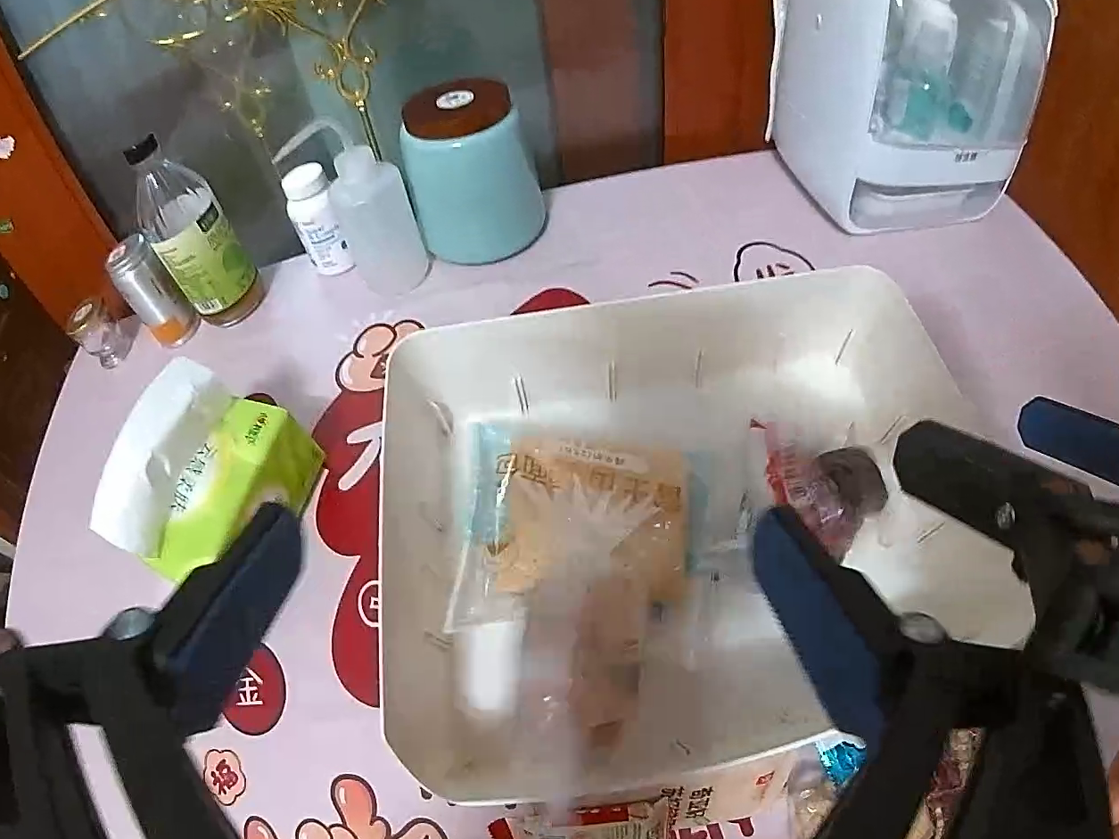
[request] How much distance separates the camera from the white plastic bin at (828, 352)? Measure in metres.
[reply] 0.348 m
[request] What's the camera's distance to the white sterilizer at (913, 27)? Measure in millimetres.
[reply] 297 mm
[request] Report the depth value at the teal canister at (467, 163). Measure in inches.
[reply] 15.6 in
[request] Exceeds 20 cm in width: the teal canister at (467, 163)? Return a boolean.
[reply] false
